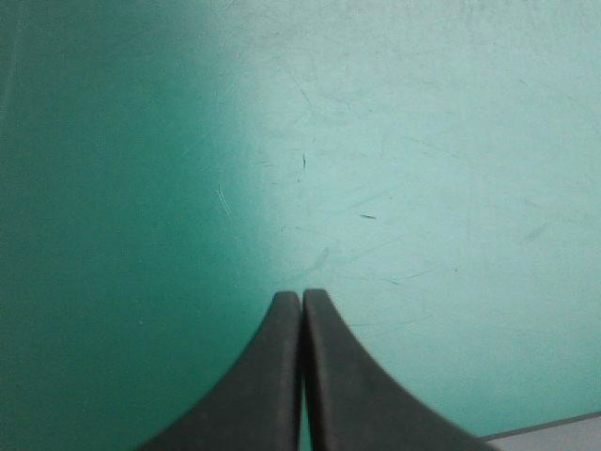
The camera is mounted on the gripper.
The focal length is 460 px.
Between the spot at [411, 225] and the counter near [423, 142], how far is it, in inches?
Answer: 2.1 inches
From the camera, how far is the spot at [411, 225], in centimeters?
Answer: 26.9 centimeters
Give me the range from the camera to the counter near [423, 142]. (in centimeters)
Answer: 28.1 centimeters
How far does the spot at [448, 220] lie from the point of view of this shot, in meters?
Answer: 0.271 meters
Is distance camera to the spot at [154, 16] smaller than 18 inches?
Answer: yes
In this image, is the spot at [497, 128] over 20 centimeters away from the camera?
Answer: yes
